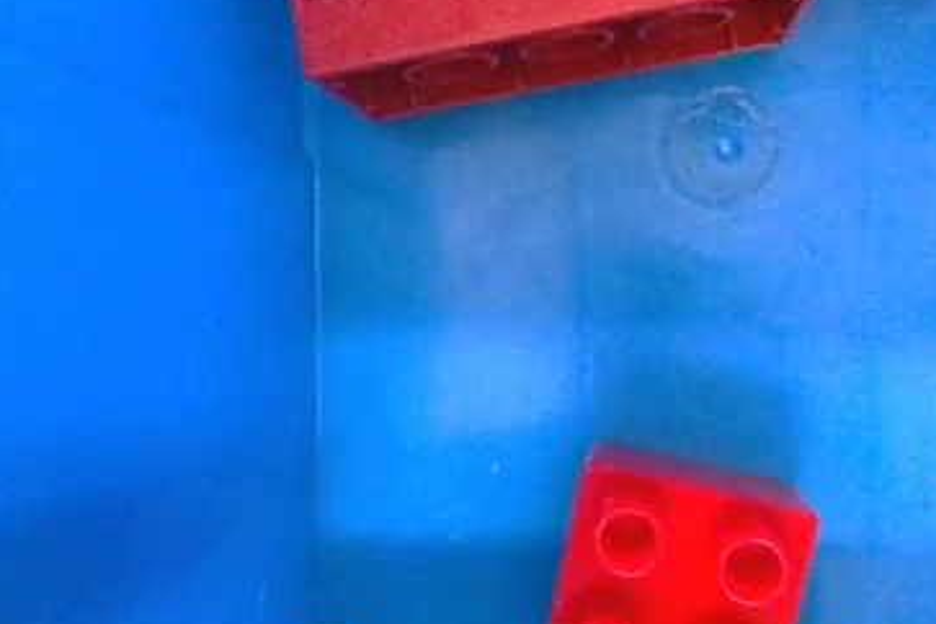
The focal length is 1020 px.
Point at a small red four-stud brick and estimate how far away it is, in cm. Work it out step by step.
Position in the image: (679, 594)
Opposite edges: (561, 568), (798, 619)
Span in the image = sqrt((798 - 561)**2 + (619 - 568)**2) = 242 px
Actual span ~ 3.1 cm
Distance from the camera = focal length * actual span / span in the image = 1020 * 3.1 / 242 = 13.1 cm
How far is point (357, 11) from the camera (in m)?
0.120
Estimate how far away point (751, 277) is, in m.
0.150
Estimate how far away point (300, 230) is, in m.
0.150
